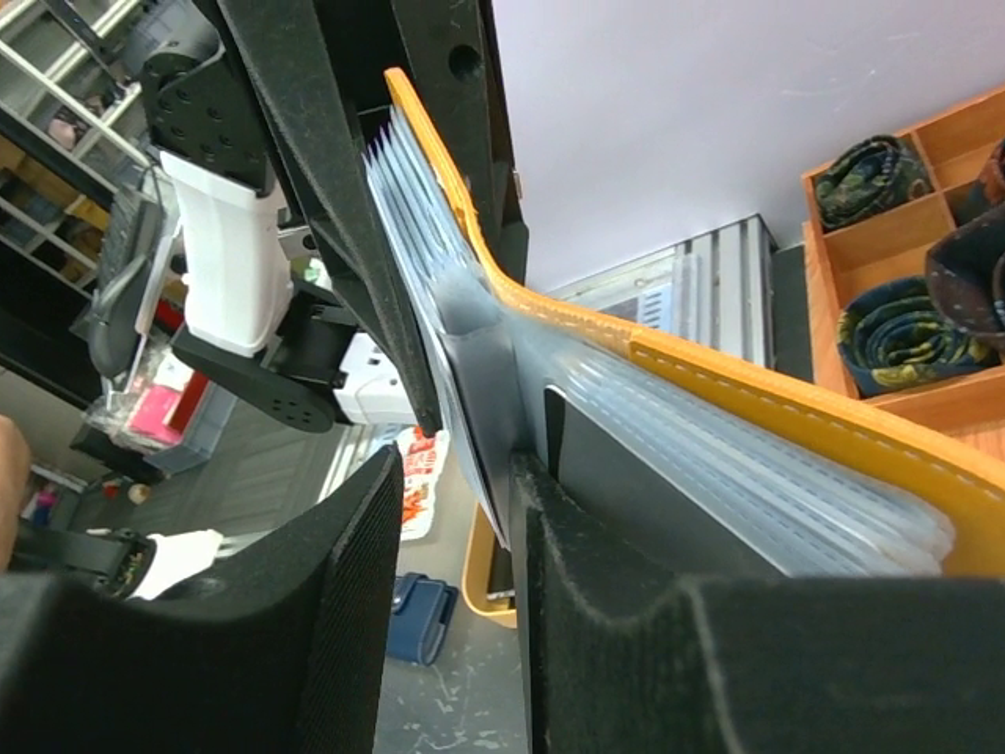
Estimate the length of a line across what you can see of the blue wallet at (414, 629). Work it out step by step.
True span: about 7.4 cm
Edge pixels: (406, 661), (428, 579)
Span in pixels = sqrt((428 - 406)^2 + (661 - 579)^2) = 85 px
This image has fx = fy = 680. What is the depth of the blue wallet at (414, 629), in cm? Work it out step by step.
Depth = focal length * true span / span in pixels = 680 * 7.4 / 85 = 59.2 cm
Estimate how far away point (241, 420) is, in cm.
345.7
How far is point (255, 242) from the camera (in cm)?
36.6
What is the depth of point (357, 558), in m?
0.096
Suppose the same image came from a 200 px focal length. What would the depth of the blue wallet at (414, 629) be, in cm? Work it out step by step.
Depth = focal length * true span / span in pixels = 200 * 7.4 / 85 = 17.4 cm
